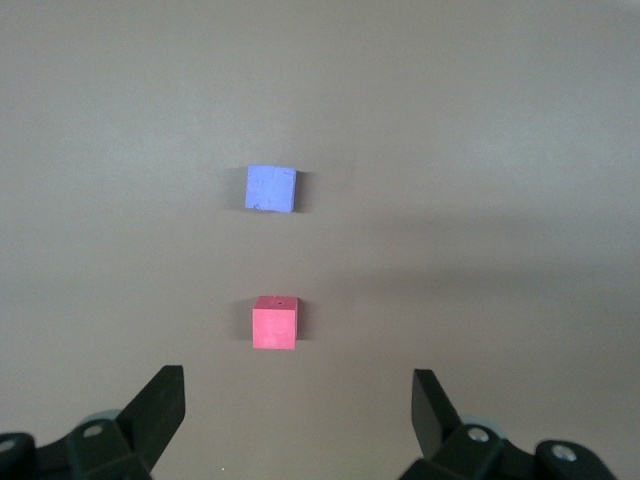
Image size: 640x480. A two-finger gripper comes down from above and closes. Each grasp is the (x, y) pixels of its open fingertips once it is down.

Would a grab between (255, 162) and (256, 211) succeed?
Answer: Yes

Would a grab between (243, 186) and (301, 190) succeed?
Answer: Yes

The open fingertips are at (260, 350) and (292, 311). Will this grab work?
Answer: No

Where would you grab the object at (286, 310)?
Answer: [[249, 319], [302, 321]]

